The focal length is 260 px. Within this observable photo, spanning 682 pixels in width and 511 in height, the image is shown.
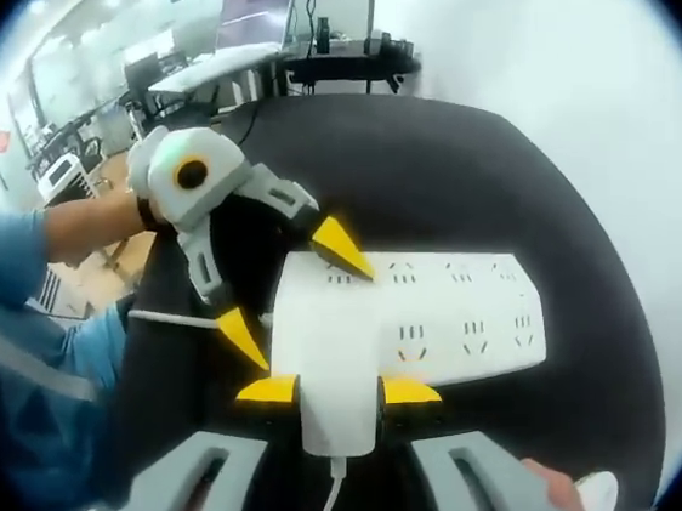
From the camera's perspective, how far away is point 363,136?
1.210 ft

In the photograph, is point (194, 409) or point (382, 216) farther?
point (382, 216)

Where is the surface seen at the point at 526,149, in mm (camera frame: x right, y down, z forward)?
(388, -223, 401)

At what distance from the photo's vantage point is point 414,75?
41.56 inches

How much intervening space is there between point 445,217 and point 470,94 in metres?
0.708

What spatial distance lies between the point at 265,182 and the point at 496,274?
0.196m

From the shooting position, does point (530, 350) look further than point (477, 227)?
No

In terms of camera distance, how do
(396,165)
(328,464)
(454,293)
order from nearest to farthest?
(328,464) → (454,293) → (396,165)

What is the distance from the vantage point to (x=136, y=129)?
1581 mm

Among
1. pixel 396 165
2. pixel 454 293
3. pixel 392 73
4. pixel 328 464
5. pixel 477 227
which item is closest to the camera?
pixel 328 464

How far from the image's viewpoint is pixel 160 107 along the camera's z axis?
133.4 cm

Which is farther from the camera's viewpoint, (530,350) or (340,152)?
(340,152)

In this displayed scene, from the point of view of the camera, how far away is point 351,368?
0.136 meters

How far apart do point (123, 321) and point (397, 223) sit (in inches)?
19.40

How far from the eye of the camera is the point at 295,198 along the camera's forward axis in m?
0.183

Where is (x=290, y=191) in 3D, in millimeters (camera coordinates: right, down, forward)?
(-38, -48, 185)

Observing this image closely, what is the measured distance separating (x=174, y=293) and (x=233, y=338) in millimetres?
100

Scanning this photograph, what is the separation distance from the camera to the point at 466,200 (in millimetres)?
281

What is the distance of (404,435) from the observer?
6.1cm

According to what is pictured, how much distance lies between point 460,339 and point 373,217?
151 mm

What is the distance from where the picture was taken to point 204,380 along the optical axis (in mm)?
157

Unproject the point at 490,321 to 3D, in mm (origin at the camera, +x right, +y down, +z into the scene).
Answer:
(104, 45, 153)

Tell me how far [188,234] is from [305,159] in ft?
0.673
